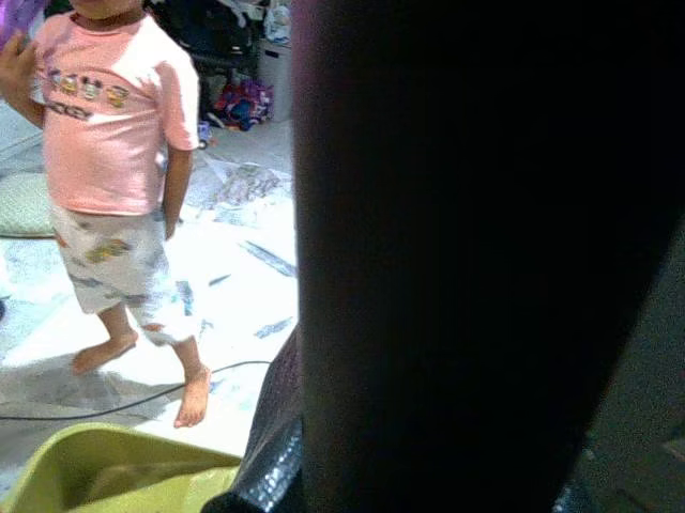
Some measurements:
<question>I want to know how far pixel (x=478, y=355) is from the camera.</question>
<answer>It's roughly 7.1 cm from the lens.</answer>
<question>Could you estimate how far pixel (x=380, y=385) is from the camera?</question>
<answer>Roughly 7.2 cm from the viewpoint.</answer>
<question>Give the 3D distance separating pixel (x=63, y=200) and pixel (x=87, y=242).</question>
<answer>Around 8.4 cm, point to point.</answer>
